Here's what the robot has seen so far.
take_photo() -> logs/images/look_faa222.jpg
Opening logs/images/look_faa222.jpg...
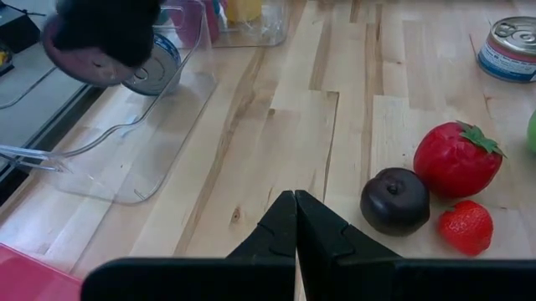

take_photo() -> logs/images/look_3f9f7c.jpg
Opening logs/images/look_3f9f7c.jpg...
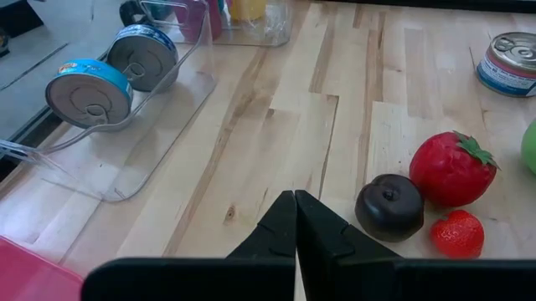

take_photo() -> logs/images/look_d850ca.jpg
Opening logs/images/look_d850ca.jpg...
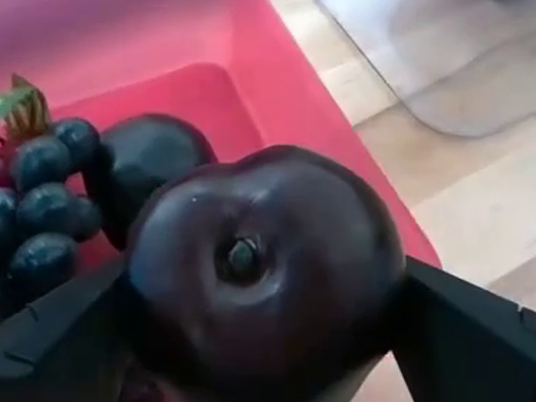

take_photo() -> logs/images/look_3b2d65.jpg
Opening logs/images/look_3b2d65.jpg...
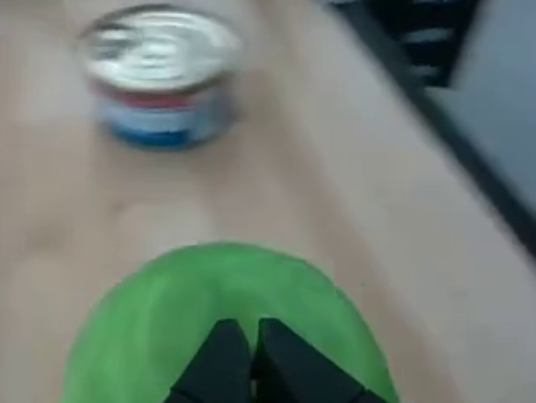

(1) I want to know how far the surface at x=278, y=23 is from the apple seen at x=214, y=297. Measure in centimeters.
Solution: 32.4 centimetres
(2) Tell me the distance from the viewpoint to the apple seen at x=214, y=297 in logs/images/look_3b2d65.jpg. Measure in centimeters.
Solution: 12.0 centimetres
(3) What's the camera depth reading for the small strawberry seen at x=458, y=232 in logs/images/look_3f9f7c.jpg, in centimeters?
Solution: 22.1 centimetres
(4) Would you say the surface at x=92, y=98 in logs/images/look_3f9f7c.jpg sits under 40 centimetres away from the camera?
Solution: yes
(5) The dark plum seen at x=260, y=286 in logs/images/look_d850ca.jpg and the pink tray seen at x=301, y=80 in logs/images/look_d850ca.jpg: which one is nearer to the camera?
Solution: the dark plum
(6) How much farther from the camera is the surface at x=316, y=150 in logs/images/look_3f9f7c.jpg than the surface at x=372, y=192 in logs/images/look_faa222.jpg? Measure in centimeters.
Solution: 8.5 centimetres
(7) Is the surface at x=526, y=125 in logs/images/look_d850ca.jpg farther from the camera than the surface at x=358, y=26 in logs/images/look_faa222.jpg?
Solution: no
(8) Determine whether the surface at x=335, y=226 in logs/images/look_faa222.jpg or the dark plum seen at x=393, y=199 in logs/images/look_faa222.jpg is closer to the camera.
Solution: the surface at x=335, y=226 in logs/images/look_faa222.jpg
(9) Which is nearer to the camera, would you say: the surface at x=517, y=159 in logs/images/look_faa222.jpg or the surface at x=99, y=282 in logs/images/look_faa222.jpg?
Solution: the surface at x=99, y=282 in logs/images/look_faa222.jpg
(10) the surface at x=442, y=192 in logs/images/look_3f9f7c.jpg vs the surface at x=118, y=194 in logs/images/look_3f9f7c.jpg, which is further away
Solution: the surface at x=118, y=194 in logs/images/look_3f9f7c.jpg
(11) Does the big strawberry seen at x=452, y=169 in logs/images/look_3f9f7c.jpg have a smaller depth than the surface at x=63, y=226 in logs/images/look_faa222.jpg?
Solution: yes
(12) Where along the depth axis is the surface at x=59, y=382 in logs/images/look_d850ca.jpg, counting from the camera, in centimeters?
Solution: 6.2 centimetres
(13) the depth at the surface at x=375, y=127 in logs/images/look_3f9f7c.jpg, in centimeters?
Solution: 33.2 centimetres
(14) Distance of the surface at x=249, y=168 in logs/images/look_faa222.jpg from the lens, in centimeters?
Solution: 30.7 centimetres
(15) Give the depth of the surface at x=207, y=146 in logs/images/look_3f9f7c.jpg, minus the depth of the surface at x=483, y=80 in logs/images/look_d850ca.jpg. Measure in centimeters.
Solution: 7.1 centimetres
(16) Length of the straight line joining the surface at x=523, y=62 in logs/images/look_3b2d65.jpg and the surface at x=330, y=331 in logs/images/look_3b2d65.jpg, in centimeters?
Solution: 172.8 centimetres
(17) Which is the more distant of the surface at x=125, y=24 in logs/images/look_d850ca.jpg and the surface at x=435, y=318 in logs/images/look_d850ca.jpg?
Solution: the surface at x=125, y=24 in logs/images/look_d850ca.jpg
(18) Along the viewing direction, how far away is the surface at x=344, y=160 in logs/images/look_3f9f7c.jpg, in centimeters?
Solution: 30.5 centimetres
